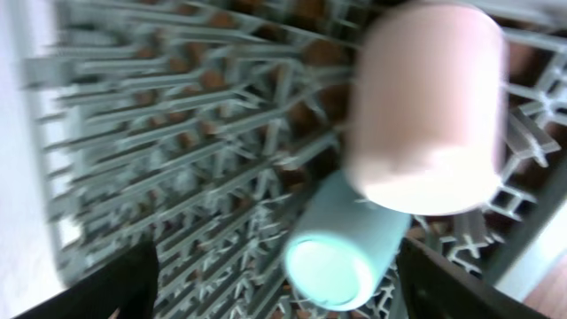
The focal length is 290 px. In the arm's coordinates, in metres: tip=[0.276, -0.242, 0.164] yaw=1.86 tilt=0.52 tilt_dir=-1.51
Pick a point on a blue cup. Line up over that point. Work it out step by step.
Blue cup: pixel (341, 235)
Where the gripper would land: (379, 149)
Error right in the picture ≈ 0.001 m
Error up in the picture ≈ -0.027 m
Picture right, in the arm's axes = (cos(yaw), sin(yaw)) = (cos(1.86), sin(1.86)) = (-0.285, 0.958)
Picture up, in the arm's axes = (-sin(yaw), cos(yaw)) = (-0.958, -0.285)
Move = error right × picture right + error up × picture up = 0.001 × (-0.285, 0.958) + (-0.027) × (-0.958, -0.285) = (0.026, 0.009) m
Goal = tip + move = (0.276, -0.242) + (0.026, 0.009) = (0.302, -0.233) m
Distance to move = √(0.026² + 0.009²) = 0.028 m
Lined up before moving (within 0.02 m)? 0.028 ≥ 0.02, so no
